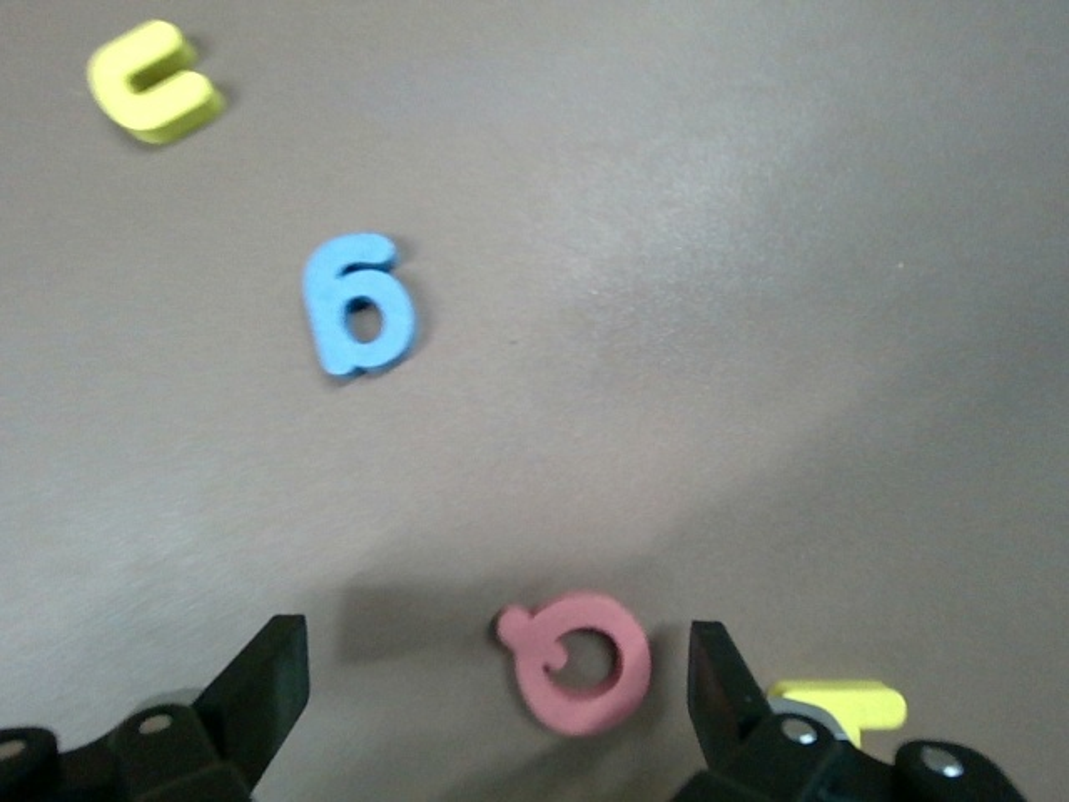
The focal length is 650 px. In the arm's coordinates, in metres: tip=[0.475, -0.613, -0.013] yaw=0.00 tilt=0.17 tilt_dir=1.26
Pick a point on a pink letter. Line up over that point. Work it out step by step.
Pink letter: at (580, 660)
Where the gripper would land: (499, 653)
Gap right in the picture ≈ 0.020 m
Gap up in the picture ≈ -0.001 m
Picture right, in the arm's axes = (cos(yaw), sin(yaw)) = (cos(0.00), sin(0.00)) = (1.000, 0.000)
Picture up, in the arm's axes = (-sin(yaw), cos(yaw)) = (0.000, 1.000)
Move = gap right × picture right + gap up × picture up = 0.020 × (1.000, 0.000) + (-0.001) × (0.000, 1.000) = (0.020, -0.001) m
Target = tip + move = (0.475, -0.613) + (0.020, -0.001) = (0.495, -0.614) m
Length of the move = √(0.020² + (-0.001)²) = 0.02002 m
Already lined up (within 0.02 m)? 0.02002 ≥ 0.02, so no
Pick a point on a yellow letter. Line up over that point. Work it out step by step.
Yellow letter: at (844, 707)
Where the gripper would land: (499, 653)
Gap right in the picture ≈ 0.083 m
Gap up in the picture ≈ -0.012 m
Picture right, in the arm's axes = (cos(yaw), sin(yaw)) = (cos(0.00), sin(0.00)) = (1.000, 0.000)
Picture up, in the arm's axes = (-sin(yaw), cos(yaw)) = (0.000, 1.000)
Move = gap right × picture right + gap up × picture up = 0.083 × (1.000, 0.000) + (-0.012) × (0.000, 1.000) = (0.083, -0.012) m
Target = tip + move = (0.475, -0.613) + (0.083, -0.012) = (0.558, -0.625) m
Length of the move = √(0.083² + (-0.012)²) = 0.084 m
Already lined up (within 0.02 m)? 0.084 ≥ 0.02, so no
